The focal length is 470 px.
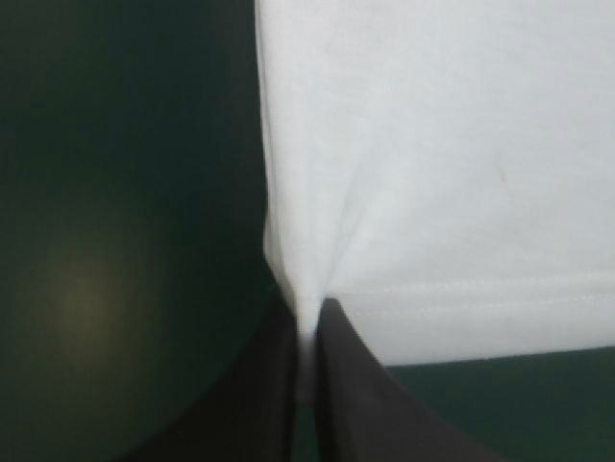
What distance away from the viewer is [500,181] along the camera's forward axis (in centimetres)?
18.4

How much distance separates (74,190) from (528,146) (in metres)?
0.192

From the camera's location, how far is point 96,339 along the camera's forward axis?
21.0 cm

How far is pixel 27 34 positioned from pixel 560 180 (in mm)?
237

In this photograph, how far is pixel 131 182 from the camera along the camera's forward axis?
0.704ft

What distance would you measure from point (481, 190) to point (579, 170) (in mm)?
41

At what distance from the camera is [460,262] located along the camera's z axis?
181 millimetres

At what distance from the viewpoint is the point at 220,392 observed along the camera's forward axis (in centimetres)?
7.6

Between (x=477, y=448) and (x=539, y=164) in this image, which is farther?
(x=539, y=164)

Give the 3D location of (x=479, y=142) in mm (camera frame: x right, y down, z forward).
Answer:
(68, -25, 184)

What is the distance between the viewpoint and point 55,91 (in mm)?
216

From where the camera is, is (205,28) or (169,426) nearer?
(169,426)

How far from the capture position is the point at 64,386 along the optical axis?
0.685 ft

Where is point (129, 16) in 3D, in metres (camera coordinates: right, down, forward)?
(-0.079, -0.087, 0.218)

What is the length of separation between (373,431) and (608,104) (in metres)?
0.182

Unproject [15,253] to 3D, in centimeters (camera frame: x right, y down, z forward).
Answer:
(-12.6, 2.0, 21.1)

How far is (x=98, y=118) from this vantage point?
0.216 metres

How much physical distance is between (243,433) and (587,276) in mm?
171

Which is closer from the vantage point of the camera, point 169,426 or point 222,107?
point 169,426

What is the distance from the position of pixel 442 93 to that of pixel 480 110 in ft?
0.054

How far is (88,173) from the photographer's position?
0.703 feet
